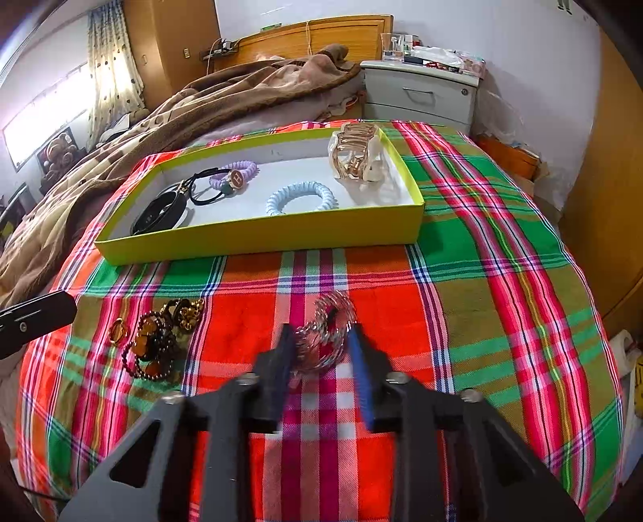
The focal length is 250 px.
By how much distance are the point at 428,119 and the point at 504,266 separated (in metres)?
0.751

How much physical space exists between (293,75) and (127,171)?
30.06 inches

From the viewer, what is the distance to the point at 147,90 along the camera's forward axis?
136.6 cm

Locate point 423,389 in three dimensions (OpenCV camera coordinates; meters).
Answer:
(0.034, 0.039, 0.069)

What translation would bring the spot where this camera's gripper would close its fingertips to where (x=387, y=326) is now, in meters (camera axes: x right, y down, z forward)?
(0.035, -0.006, -0.003)

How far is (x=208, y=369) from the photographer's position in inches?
4.65

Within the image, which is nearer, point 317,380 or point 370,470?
point 370,470

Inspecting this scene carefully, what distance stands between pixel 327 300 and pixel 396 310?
0.039 metres

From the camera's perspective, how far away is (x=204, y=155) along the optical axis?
249mm

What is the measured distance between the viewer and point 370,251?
16.1 cm

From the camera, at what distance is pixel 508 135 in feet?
2.260

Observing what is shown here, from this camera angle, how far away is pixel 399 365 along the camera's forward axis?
0.370 feet

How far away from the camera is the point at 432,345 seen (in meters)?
0.116

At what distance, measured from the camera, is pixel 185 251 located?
0.537ft

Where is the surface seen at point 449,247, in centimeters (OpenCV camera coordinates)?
(9.1, -1.6, 15.5)

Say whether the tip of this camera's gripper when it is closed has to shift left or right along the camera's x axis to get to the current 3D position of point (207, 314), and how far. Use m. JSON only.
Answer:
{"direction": "left", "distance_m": 0.070}

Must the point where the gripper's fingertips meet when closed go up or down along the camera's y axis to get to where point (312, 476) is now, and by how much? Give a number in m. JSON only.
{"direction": "down", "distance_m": 0.056}

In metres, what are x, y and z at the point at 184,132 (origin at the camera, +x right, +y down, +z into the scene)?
(-0.318, -0.323, 0.453)

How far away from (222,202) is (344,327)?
0.163m

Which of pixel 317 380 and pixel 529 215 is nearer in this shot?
pixel 317 380

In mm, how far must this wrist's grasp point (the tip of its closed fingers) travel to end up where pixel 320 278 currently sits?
38

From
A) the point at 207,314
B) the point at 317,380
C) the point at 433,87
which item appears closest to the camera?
the point at 317,380

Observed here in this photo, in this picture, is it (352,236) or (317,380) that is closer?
(317,380)

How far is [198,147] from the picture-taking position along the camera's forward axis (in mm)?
332

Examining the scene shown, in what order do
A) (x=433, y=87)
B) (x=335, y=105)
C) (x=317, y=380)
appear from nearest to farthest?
(x=317, y=380) < (x=433, y=87) < (x=335, y=105)

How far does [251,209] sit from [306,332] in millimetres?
123

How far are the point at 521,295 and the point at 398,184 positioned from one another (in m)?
0.129
